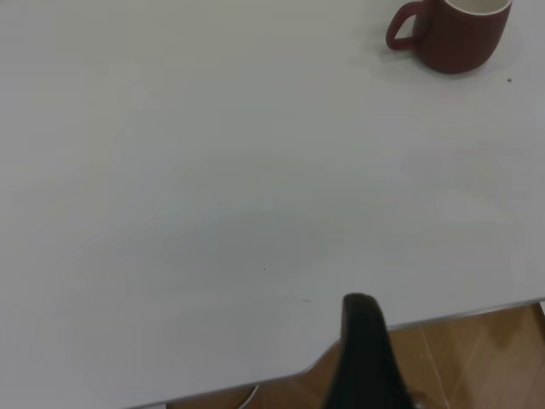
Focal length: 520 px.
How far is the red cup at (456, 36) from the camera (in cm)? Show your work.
True size ≈ 11.8 cm
Edge pixels: (386, 36), (501, 36)
Apparent size = 501 - 386 = 115 px
Depth = focal length × true size / apparent size = 520 × 11.8 / 115 = 53.4 cm
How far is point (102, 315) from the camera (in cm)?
47.7
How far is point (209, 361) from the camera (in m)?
0.459
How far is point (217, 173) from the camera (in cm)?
53.9
